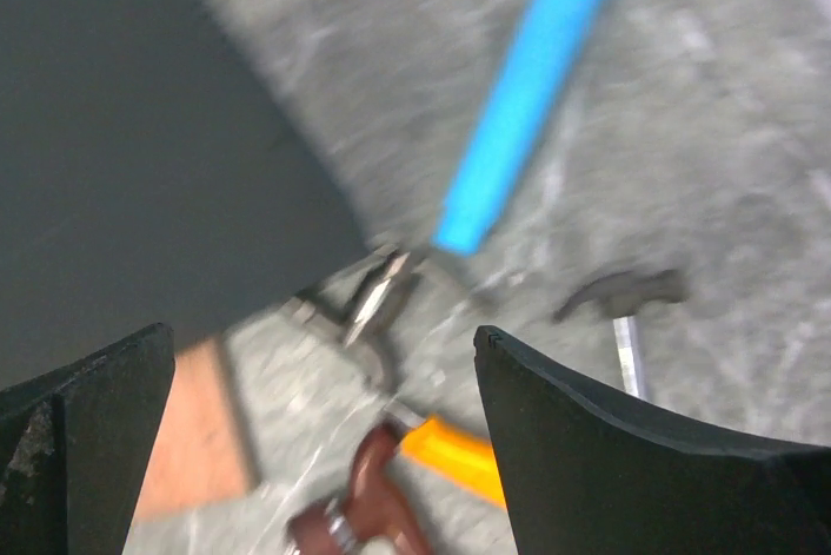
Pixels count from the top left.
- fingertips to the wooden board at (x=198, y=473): 0.215 m.
